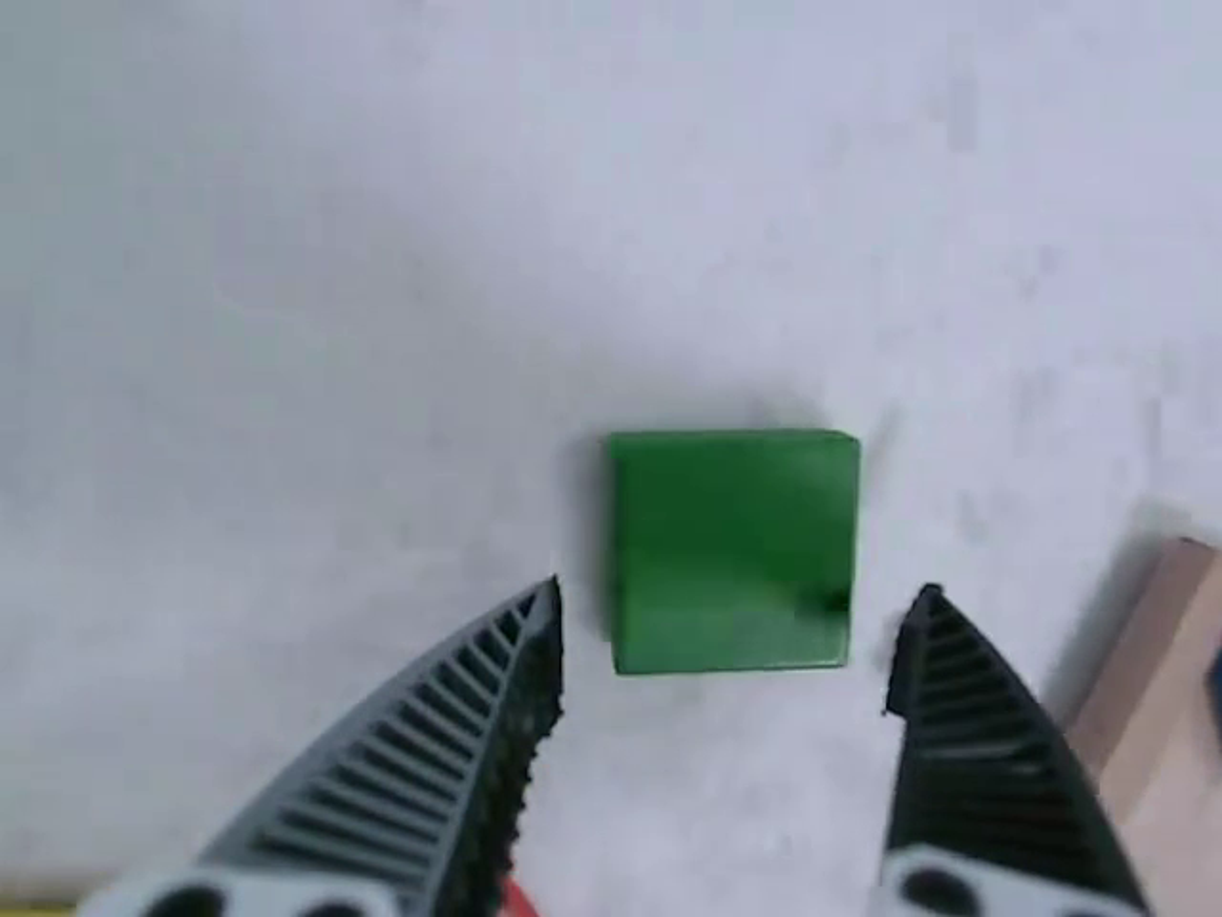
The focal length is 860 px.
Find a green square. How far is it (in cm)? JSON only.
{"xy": [732, 549], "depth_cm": 12.4}
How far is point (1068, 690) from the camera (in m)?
0.145
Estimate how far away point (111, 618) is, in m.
0.125
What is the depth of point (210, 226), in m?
0.118
